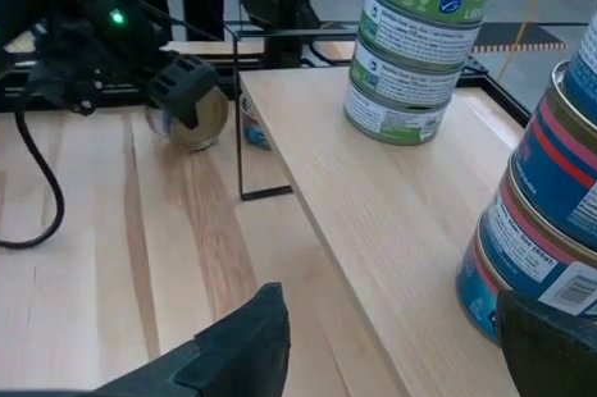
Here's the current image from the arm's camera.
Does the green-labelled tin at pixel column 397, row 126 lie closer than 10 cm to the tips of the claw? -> no
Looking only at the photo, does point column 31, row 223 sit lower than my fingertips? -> No.
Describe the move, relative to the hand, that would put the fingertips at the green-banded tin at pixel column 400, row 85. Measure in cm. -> Looks like 1.8 cm right, 5.1 cm up and 21.7 cm forward.
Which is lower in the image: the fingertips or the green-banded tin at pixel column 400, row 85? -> In the image, the fingertips appear lower than the green-banded tin at pixel column 400, row 85.
